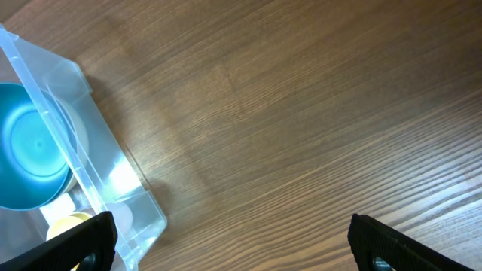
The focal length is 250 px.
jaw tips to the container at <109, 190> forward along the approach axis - 8 inches
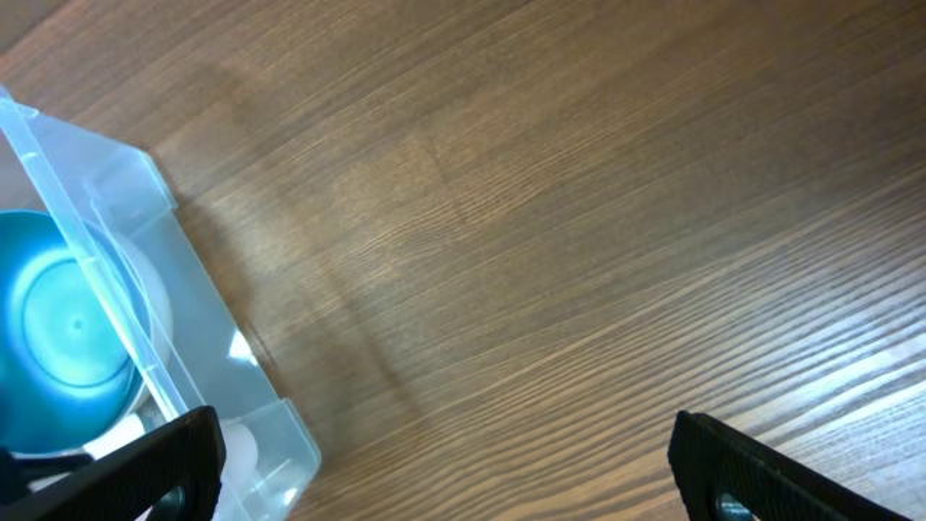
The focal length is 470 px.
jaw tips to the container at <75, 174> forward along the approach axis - 10 inches
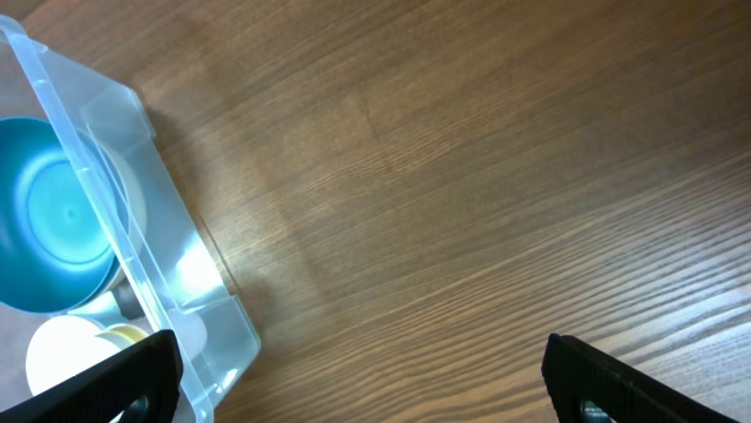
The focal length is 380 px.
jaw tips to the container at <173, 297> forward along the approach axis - 8 inches
